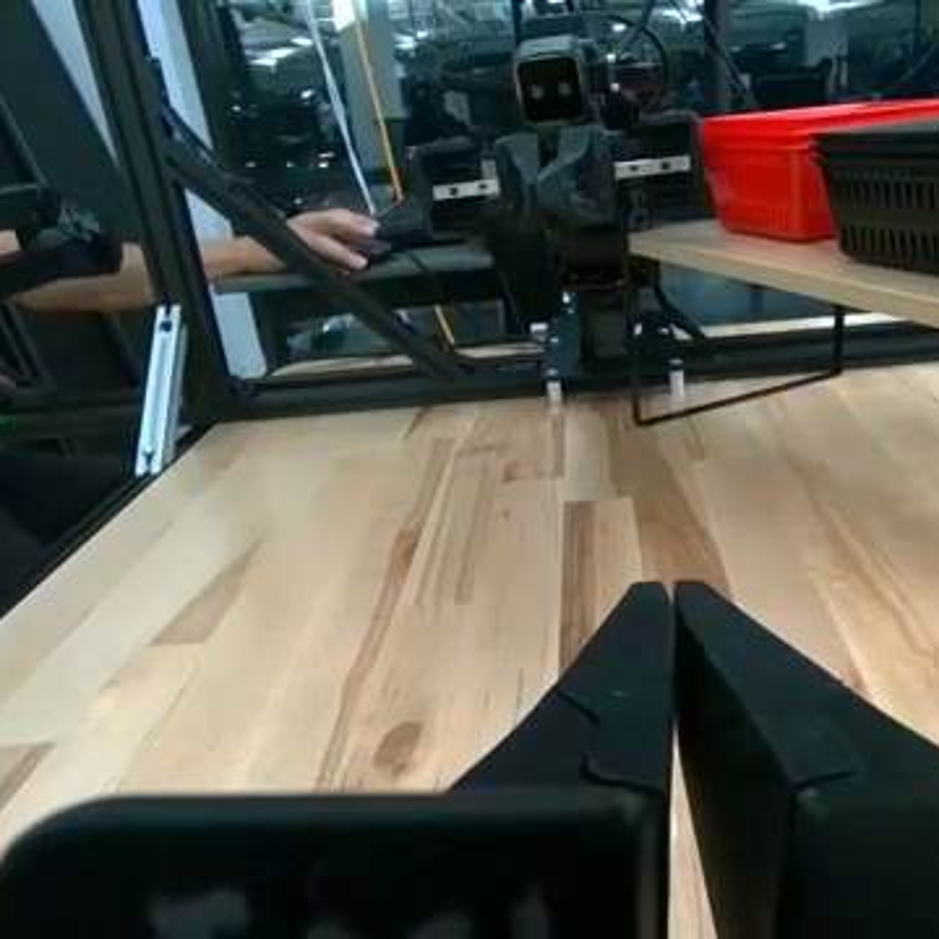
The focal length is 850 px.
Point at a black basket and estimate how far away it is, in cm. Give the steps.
Location: (911, 183)
Opposite edges: (903, 126), (922, 271)
Apparent size = √((922 − 903)² + (271 − 126)²) = 146 px
True size ≈ 6.6 cm
Depth = focal length × true size ÷ apparent size = 850 × 6.6 ÷ 146 = 38.4 cm
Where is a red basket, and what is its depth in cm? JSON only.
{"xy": [755, 144], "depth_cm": 52.3}
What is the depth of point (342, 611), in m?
0.450
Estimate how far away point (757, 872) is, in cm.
6.9
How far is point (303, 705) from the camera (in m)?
0.380
